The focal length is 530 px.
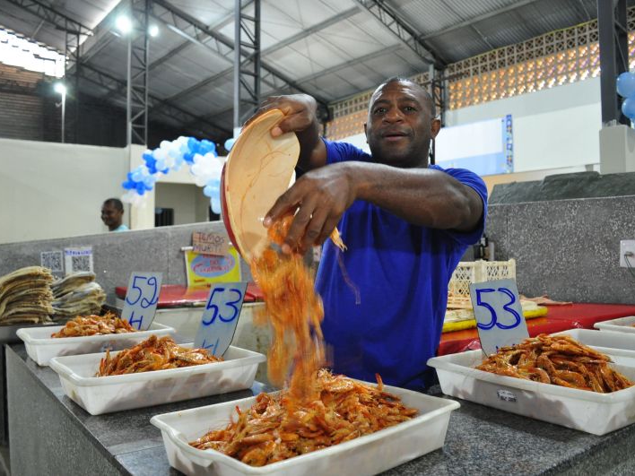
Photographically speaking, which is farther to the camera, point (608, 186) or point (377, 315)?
point (608, 186)

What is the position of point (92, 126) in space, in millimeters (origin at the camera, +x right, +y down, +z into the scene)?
(-7577, -3754, 17965)

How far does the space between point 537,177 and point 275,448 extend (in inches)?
330

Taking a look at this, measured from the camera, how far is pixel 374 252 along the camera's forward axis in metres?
1.50

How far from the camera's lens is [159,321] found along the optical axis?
3.20 metres

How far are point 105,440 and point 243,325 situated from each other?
270 centimetres

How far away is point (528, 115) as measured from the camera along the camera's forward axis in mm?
8532

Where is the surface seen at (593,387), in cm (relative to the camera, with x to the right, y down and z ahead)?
(59, 32, 112)

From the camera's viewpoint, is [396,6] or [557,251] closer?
[557,251]

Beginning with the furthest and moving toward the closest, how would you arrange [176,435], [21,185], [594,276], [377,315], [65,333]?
[21,185] > [594,276] > [65,333] > [377,315] > [176,435]

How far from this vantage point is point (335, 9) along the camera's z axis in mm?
9496

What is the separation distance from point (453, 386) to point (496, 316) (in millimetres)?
243

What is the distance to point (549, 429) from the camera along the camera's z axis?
1.06 m

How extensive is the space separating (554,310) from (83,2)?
13226 mm

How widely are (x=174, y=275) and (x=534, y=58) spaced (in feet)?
24.7

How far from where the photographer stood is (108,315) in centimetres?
216

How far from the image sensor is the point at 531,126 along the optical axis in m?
8.41

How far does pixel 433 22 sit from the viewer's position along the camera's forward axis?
9.41 meters

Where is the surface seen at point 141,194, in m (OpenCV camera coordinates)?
(-2.93, -0.72, 8.84)

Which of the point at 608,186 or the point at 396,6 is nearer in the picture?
the point at 608,186

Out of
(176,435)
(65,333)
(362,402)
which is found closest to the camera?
(176,435)

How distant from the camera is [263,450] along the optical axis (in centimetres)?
83

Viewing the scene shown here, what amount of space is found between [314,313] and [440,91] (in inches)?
390
